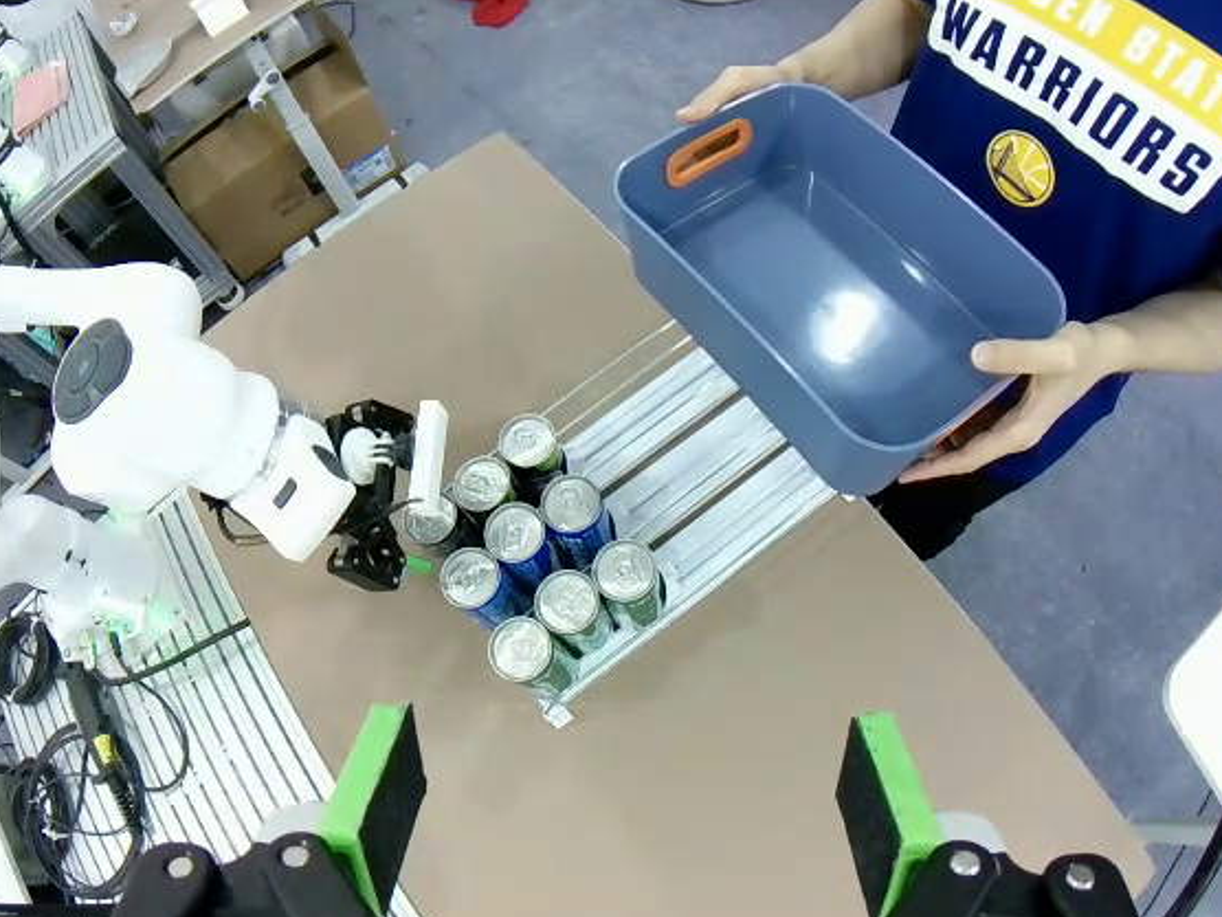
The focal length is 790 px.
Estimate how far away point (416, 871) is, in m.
0.70
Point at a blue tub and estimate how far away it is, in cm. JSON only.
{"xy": [842, 280], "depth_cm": 57.7}
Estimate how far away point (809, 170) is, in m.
0.59
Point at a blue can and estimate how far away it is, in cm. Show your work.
Pixel: (572, 509)
Opposite edges: (555, 534), (602, 506)
Size in pixels = sqrt((602 - 555)^2 + (534 - 506)^2) = 55 px
Real size ≈ 4.5 cm
Depth = focal length * real size / size in pixels = 790 * 4.5 / 55 = 64.6 cm
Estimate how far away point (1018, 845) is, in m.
0.64
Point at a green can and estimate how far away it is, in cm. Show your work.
Pixel: (627, 575)
Opposite edges: (603, 597), (658, 569)
Size in pixels = sqrt((658 - 603)^2 + (597 - 569)^2) = 62 px
Real size ≈ 4.9 cm
Depth = focal length * real size / size in pixels = 790 * 4.9 / 62 = 62.4 cm
